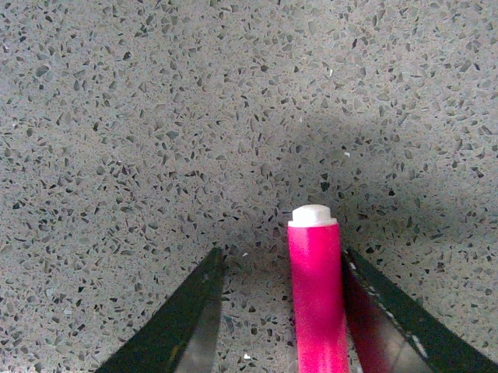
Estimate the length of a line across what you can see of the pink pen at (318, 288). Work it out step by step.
True size ~ 1.4 cm
Edge pixels: (292, 291), (341, 287)
Size in the image = sqrt((341 - 292)**2 + (291 - 287)**2) = 49 px
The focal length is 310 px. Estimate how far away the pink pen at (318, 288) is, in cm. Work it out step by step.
Depth = focal length * true size / size in the image = 310 * 1.4 / 49 = 8.9 cm
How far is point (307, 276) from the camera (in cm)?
8.9
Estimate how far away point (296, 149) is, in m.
0.101
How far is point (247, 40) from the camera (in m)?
0.103
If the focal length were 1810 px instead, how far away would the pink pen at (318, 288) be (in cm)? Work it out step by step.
Depth = focal length * true size / size in the image = 1810 * 1.4 / 49 = 51.7 cm
